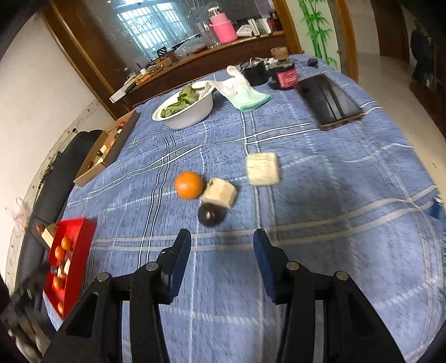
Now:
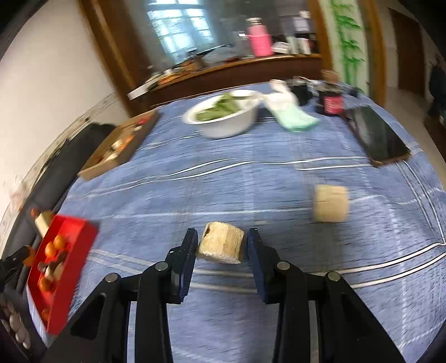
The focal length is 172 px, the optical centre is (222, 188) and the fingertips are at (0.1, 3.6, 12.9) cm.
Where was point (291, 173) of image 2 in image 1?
[235, 148]
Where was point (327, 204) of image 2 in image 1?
[255, 169]
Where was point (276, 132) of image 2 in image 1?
[230, 114]
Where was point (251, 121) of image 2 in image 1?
[210, 108]
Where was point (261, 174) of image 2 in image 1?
[212, 153]
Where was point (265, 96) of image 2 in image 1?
[220, 83]
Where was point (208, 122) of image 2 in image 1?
[172, 116]
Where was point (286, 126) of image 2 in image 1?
[237, 107]
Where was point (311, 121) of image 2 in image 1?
[261, 98]
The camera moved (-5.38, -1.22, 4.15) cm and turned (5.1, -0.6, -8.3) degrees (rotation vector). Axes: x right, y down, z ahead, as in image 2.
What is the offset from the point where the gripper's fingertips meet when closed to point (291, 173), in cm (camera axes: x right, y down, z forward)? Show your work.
In image 1: (235, 148)
Lens distortion: too large to triangulate
Depth by eye ≈ 18.9 cm
Right of the camera ≈ 8.2 cm
Down from the camera ≈ -1.7 cm
Offset = (right, down, depth) - fingertips = (8.2, -1.7, 18.9) - (0.1, 3.6, 12.9) = (8.1, -5.3, 6.0) cm
Would closing now pinch that exact spot? no
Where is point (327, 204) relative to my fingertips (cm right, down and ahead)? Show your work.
In image 1: (255, 169)
Lens distortion: too large to triangulate
Depth by eye ≈ 12.5 cm
Right of the camera ≈ 8.9 cm
Down from the camera ≈ 1.4 cm
Offset = (right, down, depth) - fingertips = (8.9, 1.4, 12.5) - (0.1, 3.6, 12.9) = (8.8, -2.2, -0.4) cm
Would closing now pinch that exact spot? no
